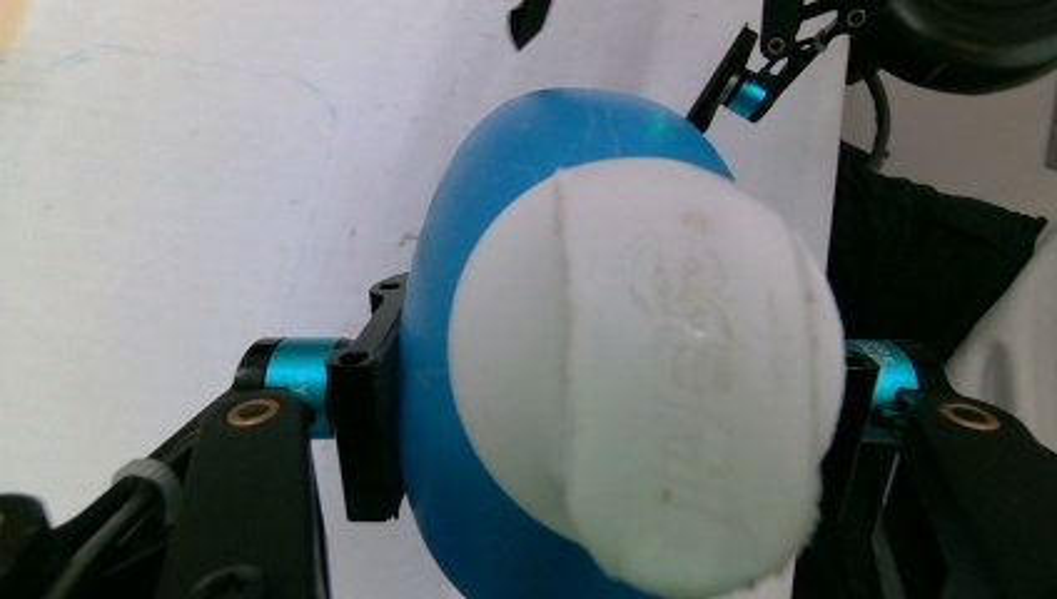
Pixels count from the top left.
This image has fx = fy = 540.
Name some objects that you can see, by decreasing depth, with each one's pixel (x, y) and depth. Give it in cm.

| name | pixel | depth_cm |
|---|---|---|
| black cloth | [908, 260] | 39.0 |
| white soap bar | [644, 355] | 6.7 |

